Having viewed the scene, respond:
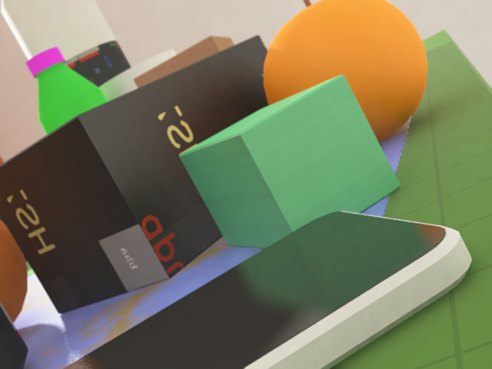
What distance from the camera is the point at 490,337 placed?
105 mm

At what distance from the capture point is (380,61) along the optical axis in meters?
0.281

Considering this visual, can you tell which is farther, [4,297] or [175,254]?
[4,297]

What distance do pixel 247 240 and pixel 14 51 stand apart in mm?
4238

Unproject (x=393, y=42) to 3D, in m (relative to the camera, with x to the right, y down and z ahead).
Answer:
(0.059, -0.057, 0.284)

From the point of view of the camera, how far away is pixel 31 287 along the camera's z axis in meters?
0.471

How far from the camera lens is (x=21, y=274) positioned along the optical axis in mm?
321

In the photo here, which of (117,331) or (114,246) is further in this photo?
(114,246)

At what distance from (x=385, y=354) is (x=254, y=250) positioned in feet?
0.401

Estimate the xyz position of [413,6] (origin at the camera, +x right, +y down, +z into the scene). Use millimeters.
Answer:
(860, -912, 3606)

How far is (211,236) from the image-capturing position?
0.285 m

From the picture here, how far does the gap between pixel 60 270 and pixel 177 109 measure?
8.5 cm

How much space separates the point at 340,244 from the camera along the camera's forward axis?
159 millimetres

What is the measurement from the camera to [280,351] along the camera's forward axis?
11.9 cm

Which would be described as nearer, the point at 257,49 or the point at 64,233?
the point at 64,233

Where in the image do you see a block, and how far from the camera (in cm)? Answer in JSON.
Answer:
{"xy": [290, 166], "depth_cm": 20.3}

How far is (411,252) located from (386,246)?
1.1cm

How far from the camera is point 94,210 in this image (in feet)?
0.888
